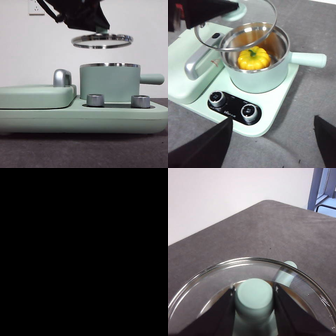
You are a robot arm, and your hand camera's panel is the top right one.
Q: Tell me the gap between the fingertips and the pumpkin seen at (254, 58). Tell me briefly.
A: 10.6 inches away.
